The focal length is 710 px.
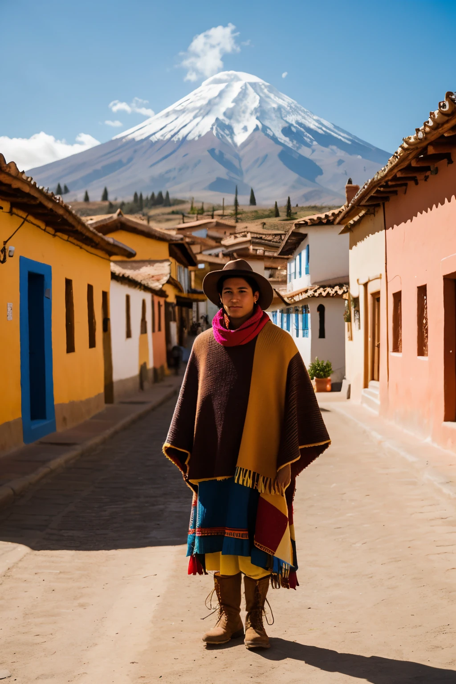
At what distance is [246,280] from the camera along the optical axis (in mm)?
3797

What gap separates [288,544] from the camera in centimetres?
363

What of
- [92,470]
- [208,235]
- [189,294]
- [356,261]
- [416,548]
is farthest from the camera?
[208,235]

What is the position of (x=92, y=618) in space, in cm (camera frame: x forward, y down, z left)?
(433, 168, 82)

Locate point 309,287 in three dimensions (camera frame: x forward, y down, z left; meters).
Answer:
(26.16, -1.98, -2.98)

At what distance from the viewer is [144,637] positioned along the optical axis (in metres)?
3.91

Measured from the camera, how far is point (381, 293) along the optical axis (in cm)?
1383

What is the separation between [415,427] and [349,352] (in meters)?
8.36

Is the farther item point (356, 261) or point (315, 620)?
point (356, 261)

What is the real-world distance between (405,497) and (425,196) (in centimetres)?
489

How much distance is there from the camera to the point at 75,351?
1364 centimetres

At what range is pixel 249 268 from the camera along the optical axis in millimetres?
3865

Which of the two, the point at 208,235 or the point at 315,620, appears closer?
the point at 315,620

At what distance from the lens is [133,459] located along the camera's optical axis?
10133 millimetres

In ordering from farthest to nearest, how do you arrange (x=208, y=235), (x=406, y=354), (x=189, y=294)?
1. (x=208, y=235)
2. (x=189, y=294)
3. (x=406, y=354)

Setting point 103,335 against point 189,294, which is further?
point 189,294

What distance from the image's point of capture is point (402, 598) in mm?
4457

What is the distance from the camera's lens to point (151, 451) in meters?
10.9

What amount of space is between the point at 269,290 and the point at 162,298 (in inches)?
1013

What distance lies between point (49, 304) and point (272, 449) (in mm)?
8708

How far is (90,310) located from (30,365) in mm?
4117

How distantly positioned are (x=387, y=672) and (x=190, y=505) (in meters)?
4.31

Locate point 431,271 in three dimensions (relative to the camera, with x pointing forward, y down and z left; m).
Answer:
(10.00, -0.99, -2.86)
